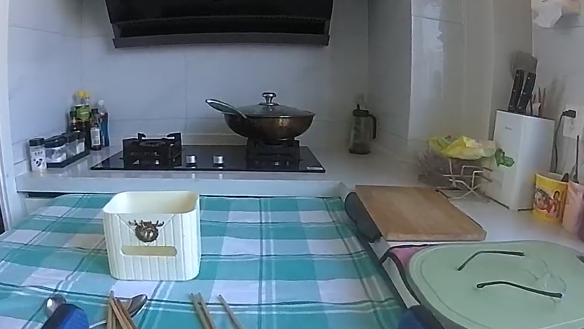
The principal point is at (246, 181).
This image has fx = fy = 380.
What translation vector, in mm, points from the camera to the wok? Axes: x right, y down, z forward.
Answer:
[80, -230, 1199]
